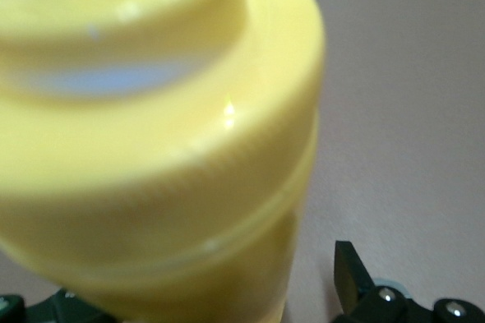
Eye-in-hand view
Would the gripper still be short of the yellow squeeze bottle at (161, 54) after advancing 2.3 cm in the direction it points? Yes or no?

No

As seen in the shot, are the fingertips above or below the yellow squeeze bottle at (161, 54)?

The fingertips appear below the yellow squeeze bottle at (161, 54) in the shot.

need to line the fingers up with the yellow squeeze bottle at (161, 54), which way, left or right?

Easy: left.

